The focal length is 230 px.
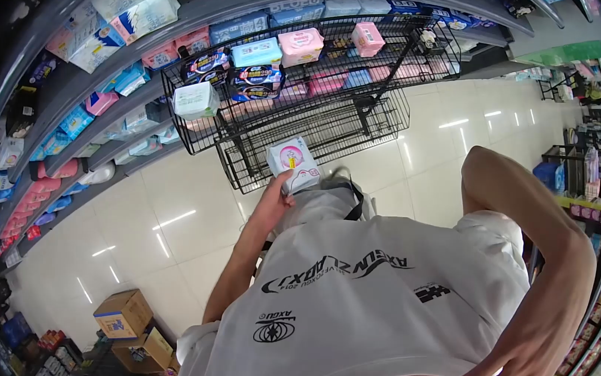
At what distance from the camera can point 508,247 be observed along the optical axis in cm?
18.6

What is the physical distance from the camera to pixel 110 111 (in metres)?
0.532

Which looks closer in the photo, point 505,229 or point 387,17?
point 505,229

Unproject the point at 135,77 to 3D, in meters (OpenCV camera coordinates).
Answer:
(-0.455, -0.312, 0.455)

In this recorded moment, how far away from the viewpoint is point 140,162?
1.214 metres

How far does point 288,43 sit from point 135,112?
26.20 inches

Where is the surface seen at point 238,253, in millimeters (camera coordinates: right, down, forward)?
(-124, 130, 435)

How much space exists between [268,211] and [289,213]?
0.307 feet

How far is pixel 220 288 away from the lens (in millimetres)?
405

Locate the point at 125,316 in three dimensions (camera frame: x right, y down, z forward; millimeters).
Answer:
(-1324, 916, 1122)

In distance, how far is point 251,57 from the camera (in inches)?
18.70

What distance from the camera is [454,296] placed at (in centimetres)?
19.9

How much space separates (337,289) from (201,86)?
0.507 metres

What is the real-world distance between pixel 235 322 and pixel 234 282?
167 millimetres

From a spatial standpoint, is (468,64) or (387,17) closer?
(387,17)

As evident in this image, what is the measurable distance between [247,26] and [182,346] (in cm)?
70.8

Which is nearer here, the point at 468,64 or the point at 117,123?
the point at 117,123

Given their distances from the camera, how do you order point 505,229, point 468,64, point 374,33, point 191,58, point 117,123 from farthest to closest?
1. point 468,64
2. point 117,123
3. point 374,33
4. point 191,58
5. point 505,229

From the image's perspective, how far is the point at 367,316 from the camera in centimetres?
19.7

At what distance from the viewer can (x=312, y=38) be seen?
1.601ft

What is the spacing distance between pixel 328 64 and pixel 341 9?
67.3 centimetres

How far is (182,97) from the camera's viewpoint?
0.464 metres

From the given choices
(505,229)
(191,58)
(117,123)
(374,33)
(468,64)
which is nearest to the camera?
(505,229)
